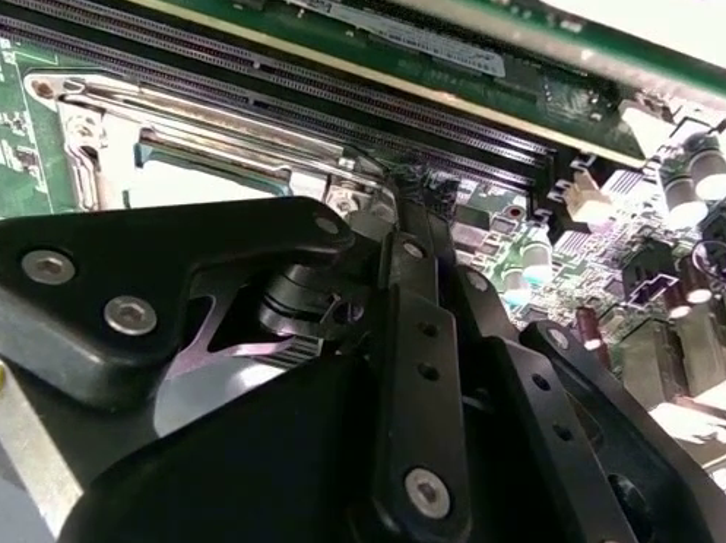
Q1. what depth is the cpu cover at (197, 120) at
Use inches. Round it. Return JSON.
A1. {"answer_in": 6}

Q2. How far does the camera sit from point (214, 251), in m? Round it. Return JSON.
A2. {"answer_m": 0.09}

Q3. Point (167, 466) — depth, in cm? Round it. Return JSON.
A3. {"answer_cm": 6}

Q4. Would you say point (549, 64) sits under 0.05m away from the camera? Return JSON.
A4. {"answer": false}

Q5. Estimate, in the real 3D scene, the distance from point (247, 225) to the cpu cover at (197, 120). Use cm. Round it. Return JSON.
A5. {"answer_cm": 6}

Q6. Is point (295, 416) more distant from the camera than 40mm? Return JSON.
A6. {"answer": true}

